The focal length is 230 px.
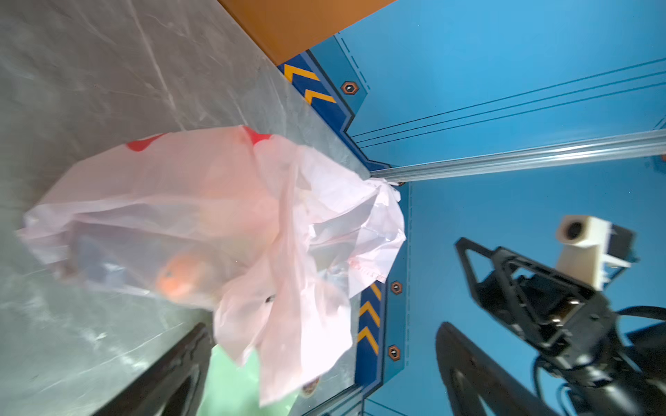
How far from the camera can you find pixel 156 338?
315 millimetres

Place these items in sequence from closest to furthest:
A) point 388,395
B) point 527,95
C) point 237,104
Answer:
point 237,104 → point 527,95 → point 388,395

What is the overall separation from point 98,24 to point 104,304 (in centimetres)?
31.3

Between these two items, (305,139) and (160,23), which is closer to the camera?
(160,23)

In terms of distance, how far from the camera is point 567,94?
0.48m

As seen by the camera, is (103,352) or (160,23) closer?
(103,352)

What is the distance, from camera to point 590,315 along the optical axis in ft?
0.66

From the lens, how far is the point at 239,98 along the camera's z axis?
0.44 meters

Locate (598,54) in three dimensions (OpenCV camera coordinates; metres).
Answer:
(0.472, -0.245, 0.404)

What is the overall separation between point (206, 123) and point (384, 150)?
1.864ft

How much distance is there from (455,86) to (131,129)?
0.60 meters

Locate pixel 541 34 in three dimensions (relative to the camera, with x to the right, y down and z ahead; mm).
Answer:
(363, -270, 393)

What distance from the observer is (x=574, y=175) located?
25.02 inches

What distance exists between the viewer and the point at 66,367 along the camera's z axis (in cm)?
24.7

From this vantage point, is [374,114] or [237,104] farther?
[374,114]

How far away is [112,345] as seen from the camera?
27.9cm

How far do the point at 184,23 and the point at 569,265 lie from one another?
592 mm

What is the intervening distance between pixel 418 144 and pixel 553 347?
602 millimetres

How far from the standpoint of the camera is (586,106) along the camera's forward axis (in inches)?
19.68

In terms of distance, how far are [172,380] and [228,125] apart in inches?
16.29

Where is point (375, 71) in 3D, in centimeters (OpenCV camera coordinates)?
(10.8, -28.1, 52.2)

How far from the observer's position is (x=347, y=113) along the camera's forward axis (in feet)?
2.17

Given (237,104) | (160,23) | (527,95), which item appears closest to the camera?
(160,23)
